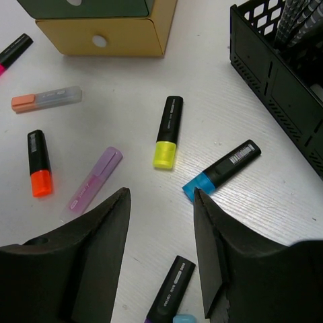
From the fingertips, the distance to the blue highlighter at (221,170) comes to 180 mm.
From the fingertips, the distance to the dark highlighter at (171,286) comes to 178 mm.
